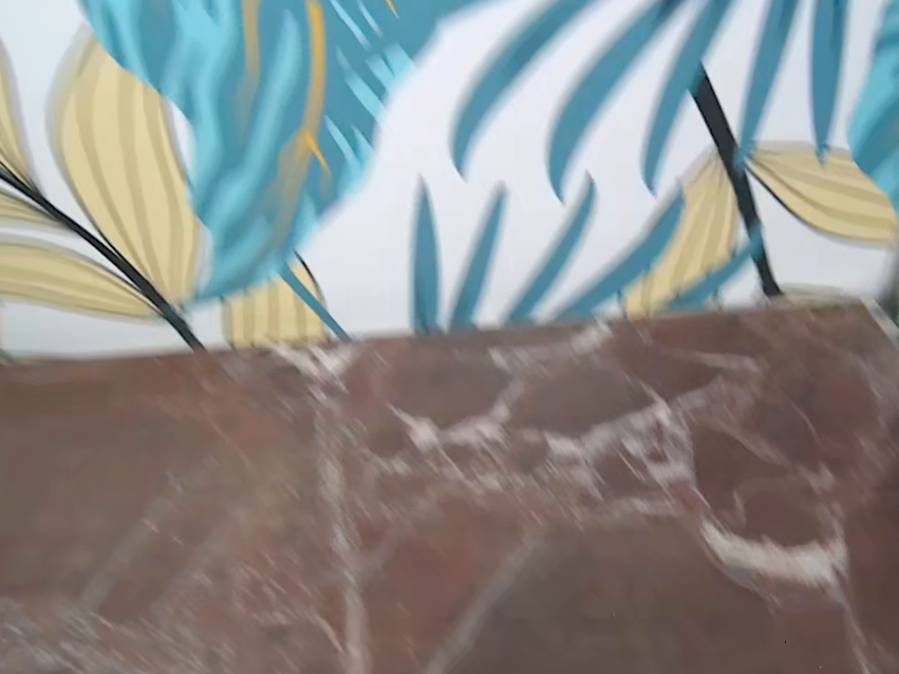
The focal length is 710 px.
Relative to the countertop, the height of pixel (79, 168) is 0.123 metres.
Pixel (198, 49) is 0.185 metres above the countertop.
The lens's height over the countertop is 0.301 metres.
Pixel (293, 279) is 0.032 metres above the countertop.
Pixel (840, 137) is 0.098 metres above the countertop.
